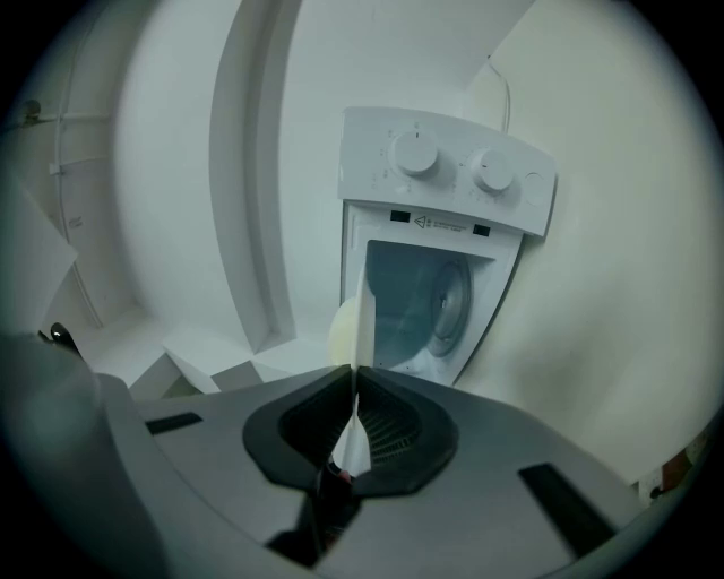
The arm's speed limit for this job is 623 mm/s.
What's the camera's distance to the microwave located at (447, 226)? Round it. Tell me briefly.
19 cm, roughly.
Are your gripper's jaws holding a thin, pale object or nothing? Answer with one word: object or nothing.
Object
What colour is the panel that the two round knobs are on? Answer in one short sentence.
The panel is white.
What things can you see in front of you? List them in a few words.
Microwave, two knobs, wall, cable, gripper jaws
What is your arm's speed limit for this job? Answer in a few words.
623 mm/s
